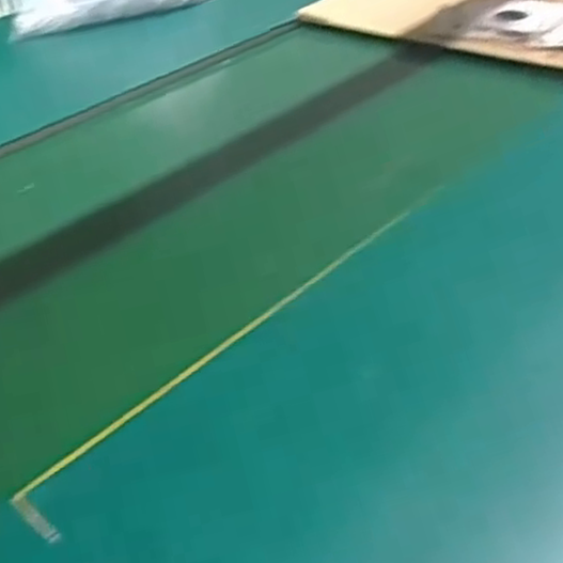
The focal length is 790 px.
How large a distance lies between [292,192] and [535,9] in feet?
1.396

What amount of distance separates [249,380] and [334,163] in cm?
20.2

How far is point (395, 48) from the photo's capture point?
970 mm

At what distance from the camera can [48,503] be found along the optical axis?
544 mm

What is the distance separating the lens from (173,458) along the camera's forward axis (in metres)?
0.614

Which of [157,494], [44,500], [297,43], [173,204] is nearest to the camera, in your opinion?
[44,500]

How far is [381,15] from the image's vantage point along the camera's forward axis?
1.018 meters

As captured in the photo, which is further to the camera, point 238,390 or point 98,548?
point 238,390

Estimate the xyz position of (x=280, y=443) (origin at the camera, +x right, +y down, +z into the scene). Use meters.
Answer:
(-0.001, 0.134, 0.668)

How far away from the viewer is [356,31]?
992 millimetres

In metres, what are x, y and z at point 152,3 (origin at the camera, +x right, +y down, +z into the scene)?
(-0.178, -0.383, 1.065)

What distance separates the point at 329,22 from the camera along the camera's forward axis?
100.6 centimetres

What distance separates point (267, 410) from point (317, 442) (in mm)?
60

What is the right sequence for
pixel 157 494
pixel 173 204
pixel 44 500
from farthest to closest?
1. pixel 173 204
2. pixel 157 494
3. pixel 44 500

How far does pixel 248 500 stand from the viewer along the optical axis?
0.638 meters

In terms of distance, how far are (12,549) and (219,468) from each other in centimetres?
17.3

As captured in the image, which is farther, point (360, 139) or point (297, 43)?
point (297, 43)

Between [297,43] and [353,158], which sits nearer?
[353,158]

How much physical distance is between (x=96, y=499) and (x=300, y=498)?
177mm

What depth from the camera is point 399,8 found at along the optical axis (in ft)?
3.411

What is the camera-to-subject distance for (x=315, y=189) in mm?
696

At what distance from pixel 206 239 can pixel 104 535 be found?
251 millimetres

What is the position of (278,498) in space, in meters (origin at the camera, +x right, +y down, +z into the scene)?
(-0.003, 0.174, 0.653)
